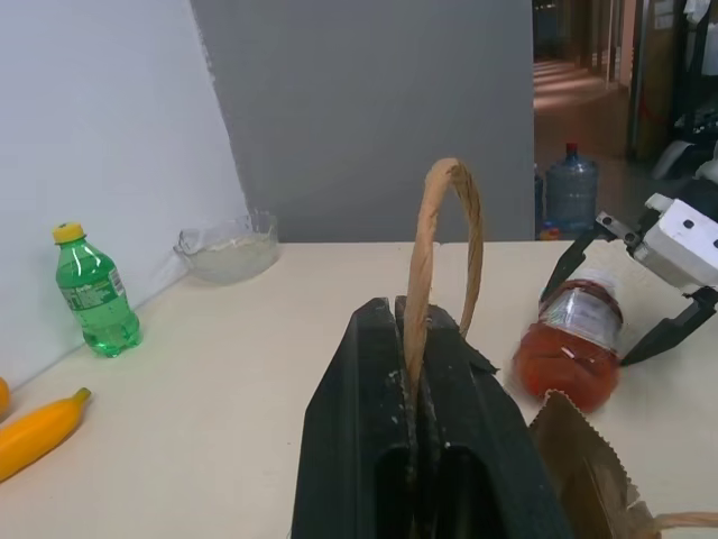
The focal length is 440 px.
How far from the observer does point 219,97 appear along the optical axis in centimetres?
78.5

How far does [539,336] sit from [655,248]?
10.0cm

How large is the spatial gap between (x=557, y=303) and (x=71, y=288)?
49.8 cm

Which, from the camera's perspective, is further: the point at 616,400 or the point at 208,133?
the point at 208,133

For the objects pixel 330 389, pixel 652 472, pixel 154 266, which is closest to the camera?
pixel 330 389

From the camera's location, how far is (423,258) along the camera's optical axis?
0.071 meters

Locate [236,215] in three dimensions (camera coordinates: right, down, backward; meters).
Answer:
(-0.234, -0.110, -0.843)

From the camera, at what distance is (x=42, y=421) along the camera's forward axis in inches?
15.39

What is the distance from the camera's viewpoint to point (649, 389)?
333mm

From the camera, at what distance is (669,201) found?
286mm

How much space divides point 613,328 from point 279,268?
0.481 m

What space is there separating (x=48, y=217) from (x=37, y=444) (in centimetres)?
27.8

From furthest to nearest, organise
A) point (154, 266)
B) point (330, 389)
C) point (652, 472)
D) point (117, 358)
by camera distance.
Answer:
point (154, 266), point (117, 358), point (652, 472), point (330, 389)

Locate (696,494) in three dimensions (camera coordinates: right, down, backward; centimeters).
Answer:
(19.5, 12.9, -25.5)

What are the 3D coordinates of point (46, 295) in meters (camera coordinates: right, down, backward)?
(-0.379, 0.028, -0.532)

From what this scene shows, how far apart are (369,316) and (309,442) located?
0.083 feet

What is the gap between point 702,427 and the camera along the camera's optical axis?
0.295 m

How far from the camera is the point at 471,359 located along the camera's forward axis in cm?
6.9

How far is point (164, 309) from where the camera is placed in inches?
24.85

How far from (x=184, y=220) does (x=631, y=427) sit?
66.5cm

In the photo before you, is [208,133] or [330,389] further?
[208,133]

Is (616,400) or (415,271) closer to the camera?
(415,271)

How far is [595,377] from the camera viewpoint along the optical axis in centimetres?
30.7
